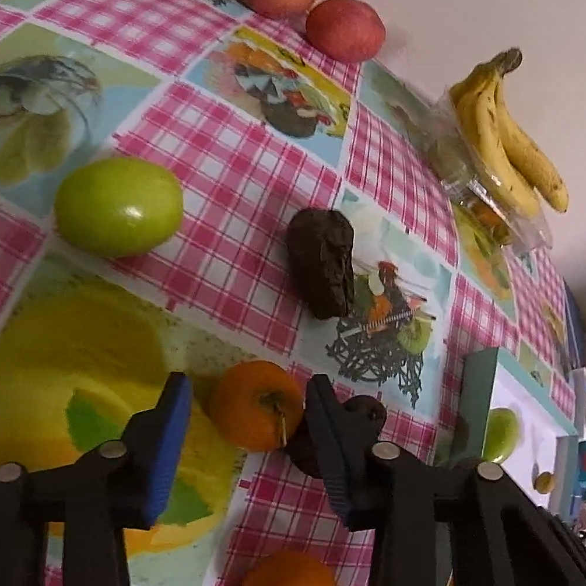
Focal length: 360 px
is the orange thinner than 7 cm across Yes
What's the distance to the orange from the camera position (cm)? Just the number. 12.0
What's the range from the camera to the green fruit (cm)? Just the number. 11.6
